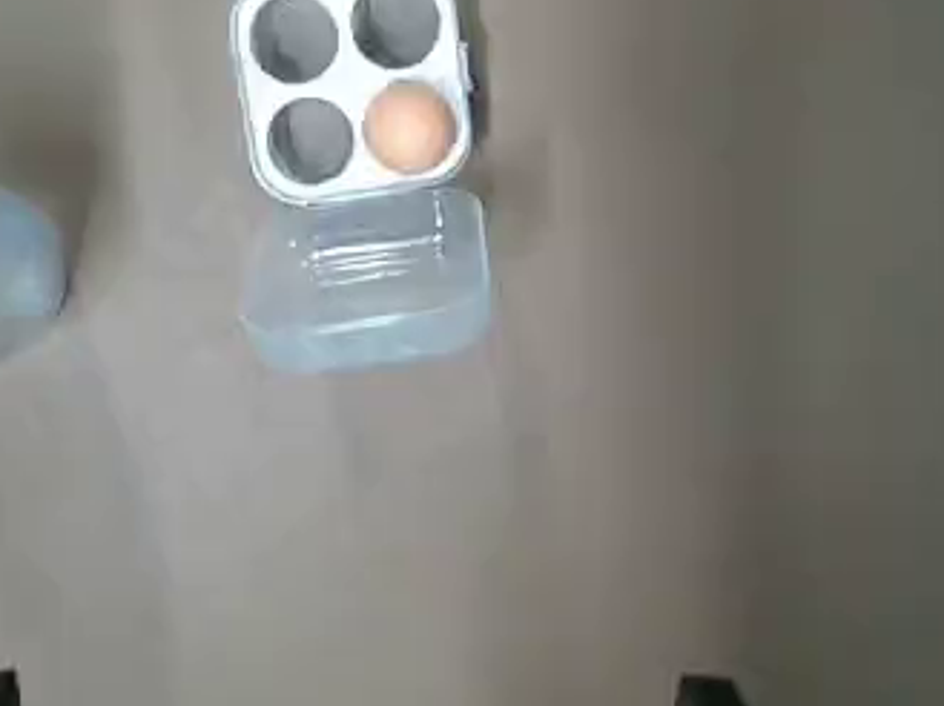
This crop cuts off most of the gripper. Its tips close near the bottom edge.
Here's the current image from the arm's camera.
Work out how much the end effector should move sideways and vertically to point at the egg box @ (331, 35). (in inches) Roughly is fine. 1 inch left; 6 inches up.
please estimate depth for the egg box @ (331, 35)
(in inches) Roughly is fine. 20 inches.
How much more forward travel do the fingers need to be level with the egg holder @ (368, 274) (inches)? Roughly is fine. 15 inches.
